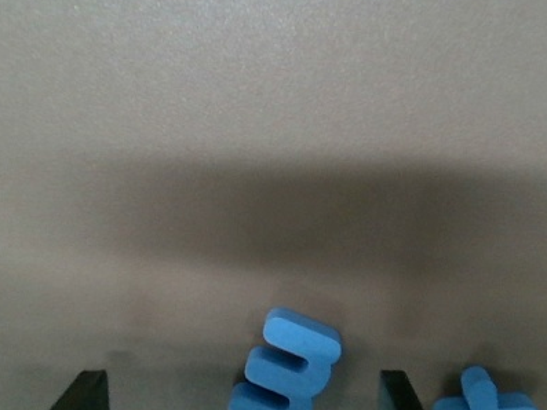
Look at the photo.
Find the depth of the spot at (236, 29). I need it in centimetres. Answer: 14.4 cm.
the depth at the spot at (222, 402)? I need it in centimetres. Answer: 17.1 cm.
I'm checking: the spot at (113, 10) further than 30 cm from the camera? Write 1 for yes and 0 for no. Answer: 0
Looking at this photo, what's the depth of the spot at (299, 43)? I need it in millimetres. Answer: 145 mm.
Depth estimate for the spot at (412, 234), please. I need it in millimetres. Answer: 156 mm.
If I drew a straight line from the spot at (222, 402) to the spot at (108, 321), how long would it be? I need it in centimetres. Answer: 4.4 cm.
